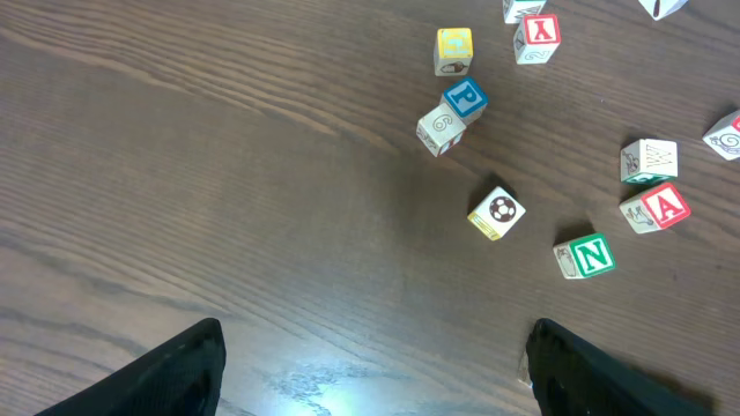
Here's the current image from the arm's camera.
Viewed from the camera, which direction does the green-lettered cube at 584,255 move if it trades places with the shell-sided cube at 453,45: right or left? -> Left
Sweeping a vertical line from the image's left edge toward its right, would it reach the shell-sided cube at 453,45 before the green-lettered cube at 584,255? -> Yes
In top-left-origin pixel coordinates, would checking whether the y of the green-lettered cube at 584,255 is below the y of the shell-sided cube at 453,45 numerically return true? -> No
